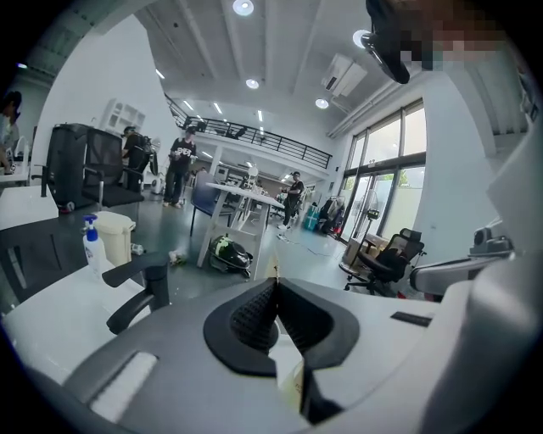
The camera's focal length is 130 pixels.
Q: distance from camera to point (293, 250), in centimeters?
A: roughly 212.5 centimeters
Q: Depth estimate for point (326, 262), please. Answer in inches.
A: roughly 79.3 inches
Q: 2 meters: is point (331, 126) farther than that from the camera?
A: yes
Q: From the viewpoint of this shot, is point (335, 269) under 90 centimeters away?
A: no
